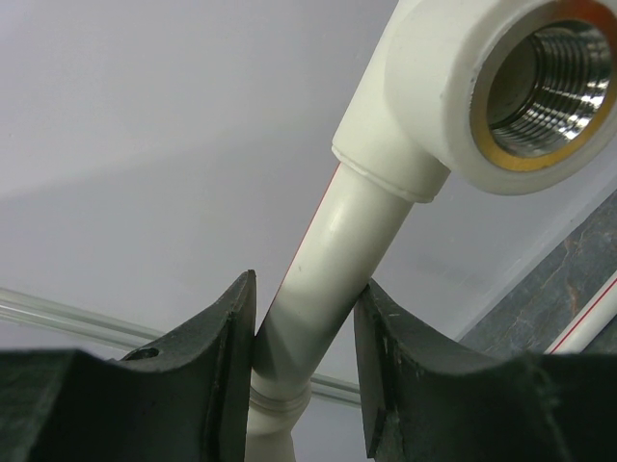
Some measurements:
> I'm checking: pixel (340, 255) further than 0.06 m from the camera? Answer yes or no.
yes
